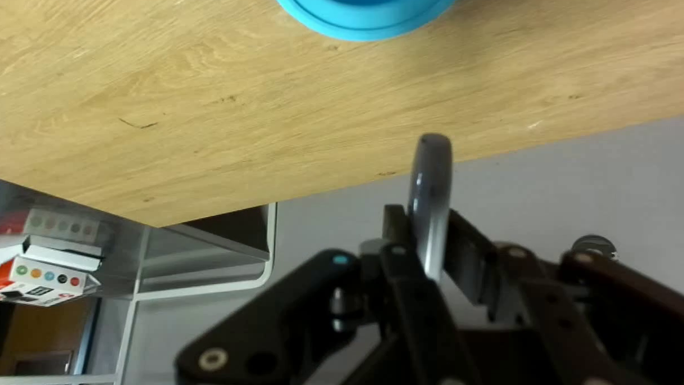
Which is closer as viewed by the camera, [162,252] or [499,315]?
[499,315]

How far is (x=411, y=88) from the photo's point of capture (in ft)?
1.283

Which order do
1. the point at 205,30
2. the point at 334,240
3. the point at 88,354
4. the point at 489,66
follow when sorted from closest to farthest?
the point at 205,30 < the point at 489,66 < the point at 334,240 < the point at 88,354

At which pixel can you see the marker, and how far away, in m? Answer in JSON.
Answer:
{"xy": [430, 205], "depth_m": 0.141}

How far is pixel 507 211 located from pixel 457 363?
31.13 inches

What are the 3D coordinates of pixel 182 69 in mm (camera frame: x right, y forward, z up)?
(-139, 360, 107)

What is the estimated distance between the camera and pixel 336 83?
0.385 metres

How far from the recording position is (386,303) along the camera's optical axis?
0.367ft

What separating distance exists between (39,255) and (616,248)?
119.7 cm

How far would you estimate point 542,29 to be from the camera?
1.060 ft

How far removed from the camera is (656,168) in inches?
28.08

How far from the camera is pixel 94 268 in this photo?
41.53 inches

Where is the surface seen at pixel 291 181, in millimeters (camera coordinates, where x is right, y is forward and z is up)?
(-72, 586, 15)

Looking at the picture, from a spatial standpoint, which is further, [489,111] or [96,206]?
[96,206]

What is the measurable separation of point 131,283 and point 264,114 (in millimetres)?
1105

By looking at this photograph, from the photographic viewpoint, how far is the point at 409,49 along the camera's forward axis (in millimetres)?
343

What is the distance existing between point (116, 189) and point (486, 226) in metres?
0.657

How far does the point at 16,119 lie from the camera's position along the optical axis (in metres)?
0.427
